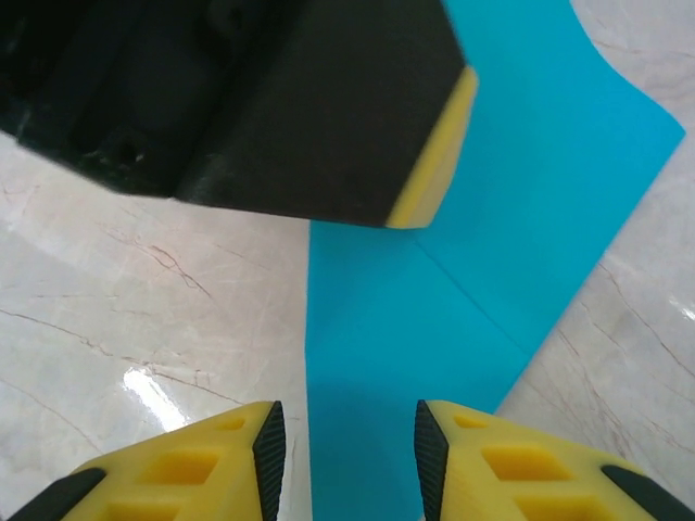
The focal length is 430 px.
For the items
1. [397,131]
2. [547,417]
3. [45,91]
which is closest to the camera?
[45,91]

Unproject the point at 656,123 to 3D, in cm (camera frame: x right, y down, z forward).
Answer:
(11.0, -4.9, 14.9)

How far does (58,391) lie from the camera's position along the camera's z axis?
147 millimetres

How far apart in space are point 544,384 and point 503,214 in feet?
0.18

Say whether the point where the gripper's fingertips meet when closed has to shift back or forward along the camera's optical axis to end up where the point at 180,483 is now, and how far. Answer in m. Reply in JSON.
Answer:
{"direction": "back", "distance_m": 0.022}

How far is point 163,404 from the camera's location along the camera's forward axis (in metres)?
0.14

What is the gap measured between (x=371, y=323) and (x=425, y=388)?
1.02 inches

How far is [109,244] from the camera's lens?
0.16 metres

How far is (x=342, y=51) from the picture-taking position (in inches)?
2.60

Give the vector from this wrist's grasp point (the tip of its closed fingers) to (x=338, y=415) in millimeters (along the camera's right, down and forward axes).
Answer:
(-3, 12, 39)

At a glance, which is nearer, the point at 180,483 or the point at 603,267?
the point at 180,483

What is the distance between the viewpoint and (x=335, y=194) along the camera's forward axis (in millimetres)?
73

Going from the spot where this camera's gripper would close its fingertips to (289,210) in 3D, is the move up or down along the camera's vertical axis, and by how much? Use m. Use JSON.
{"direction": "up", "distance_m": 0.043}

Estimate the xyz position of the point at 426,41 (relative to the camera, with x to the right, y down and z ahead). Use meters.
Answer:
(0.015, -0.039, 0.074)

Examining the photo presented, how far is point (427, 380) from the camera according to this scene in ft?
0.43

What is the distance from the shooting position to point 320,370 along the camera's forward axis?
137mm

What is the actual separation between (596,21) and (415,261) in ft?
0.41

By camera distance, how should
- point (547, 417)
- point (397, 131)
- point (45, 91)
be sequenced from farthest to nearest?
point (547, 417), point (397, 131), point (45, 91)

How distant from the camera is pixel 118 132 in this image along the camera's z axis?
0.198 feet

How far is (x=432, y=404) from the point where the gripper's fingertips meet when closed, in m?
0.02

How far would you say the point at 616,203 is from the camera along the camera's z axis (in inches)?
5.57

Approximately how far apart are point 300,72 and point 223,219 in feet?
0.34

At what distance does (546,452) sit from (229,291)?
11.2 cm

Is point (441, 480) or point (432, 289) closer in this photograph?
point (441, 480)

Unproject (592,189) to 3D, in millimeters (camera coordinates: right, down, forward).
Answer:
(85, -25, 144)

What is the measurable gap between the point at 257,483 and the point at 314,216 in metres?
0.05
